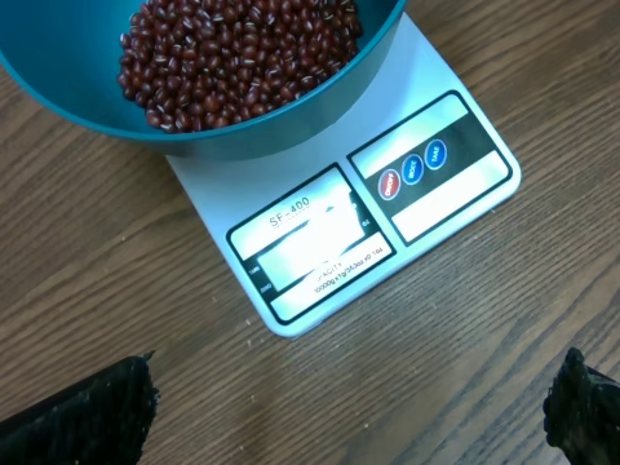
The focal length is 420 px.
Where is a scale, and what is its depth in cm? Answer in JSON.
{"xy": [324, 213], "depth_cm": 21.2}
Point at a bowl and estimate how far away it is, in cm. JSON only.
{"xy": [52, 38], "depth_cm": 17.4}
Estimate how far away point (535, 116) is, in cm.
23.6
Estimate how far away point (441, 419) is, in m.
0.206
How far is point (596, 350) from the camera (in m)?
0.208
